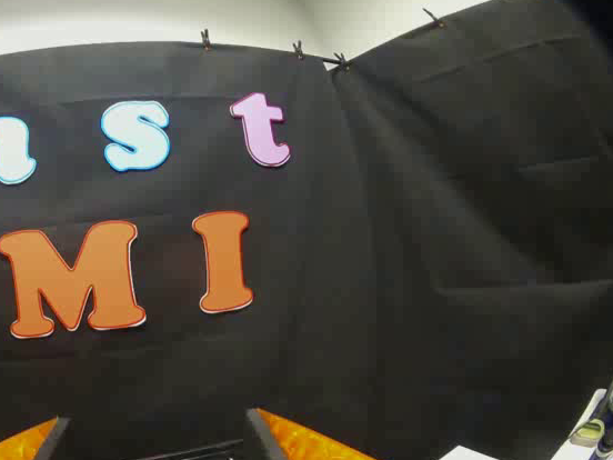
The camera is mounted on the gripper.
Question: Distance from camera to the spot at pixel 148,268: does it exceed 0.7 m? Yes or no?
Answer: Yes

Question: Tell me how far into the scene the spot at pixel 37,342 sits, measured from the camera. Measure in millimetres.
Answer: That's 733 mm.

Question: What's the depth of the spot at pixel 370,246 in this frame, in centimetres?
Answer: About 133.9 cm.

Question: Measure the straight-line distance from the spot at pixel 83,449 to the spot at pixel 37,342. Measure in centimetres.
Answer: 43.2 cm or so.

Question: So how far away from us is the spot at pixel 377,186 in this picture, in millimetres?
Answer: It's about 1369 mm away.

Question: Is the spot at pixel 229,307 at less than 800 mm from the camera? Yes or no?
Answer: No

